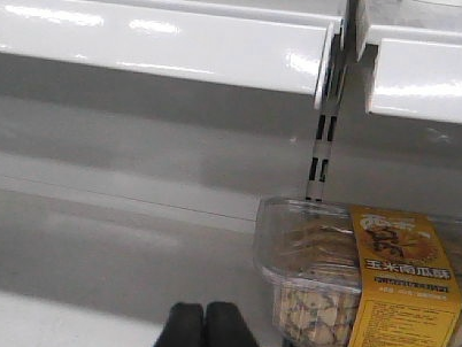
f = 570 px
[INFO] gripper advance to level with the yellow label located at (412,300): 27.6 centimetres
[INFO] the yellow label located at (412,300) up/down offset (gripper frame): 15.3 centimetres down
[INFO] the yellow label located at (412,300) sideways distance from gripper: 15.9 centimetres to the right
